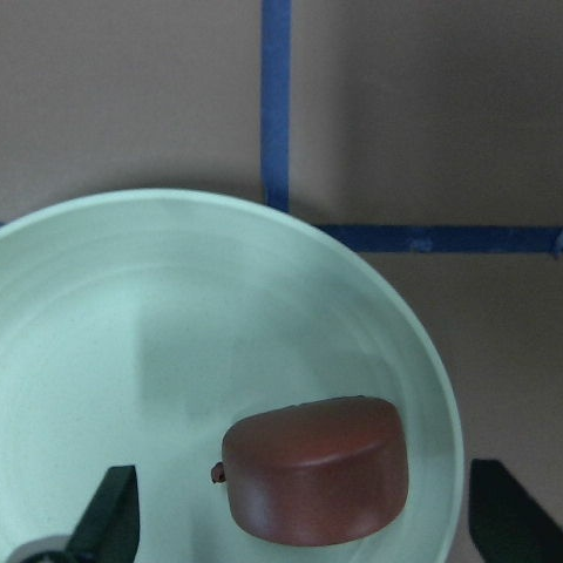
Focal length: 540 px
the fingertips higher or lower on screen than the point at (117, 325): Lower.
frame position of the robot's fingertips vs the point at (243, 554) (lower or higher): Higher.
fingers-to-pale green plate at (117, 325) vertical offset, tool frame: Up by 39 mm.
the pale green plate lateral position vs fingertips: Left by 61 mm.
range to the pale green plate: 189 mm.
